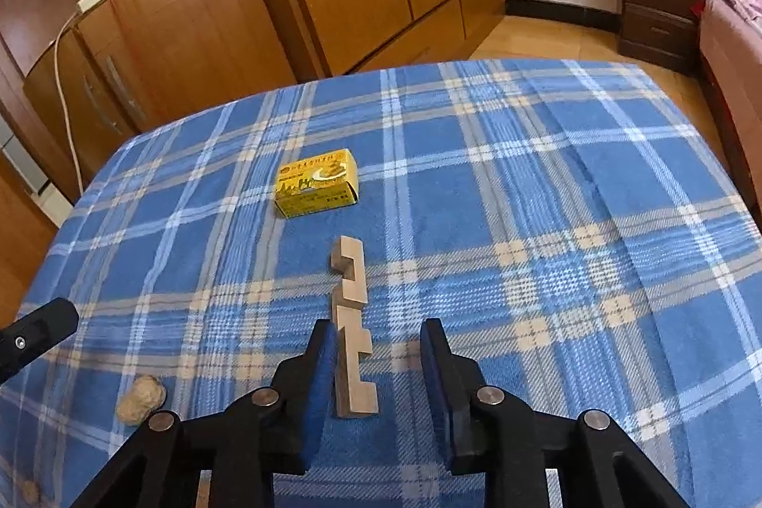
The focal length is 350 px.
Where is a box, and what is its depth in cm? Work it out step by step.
Location: (317, 183)
Edge pixels: (273, 193), (357, 174)
Apparent size = √((357 - 273)² + (193 - 174)²) = 86 px
Actual size ≈ 4.5 cm
Depth = focal length · actual size / apparent size = 350 · 4.5 / 86 = 18.3 cm
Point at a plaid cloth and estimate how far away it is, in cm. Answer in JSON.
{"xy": [561, 203], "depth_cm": 15.1}
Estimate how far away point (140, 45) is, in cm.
43.0
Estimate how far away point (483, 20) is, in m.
1.358
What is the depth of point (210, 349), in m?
0.143
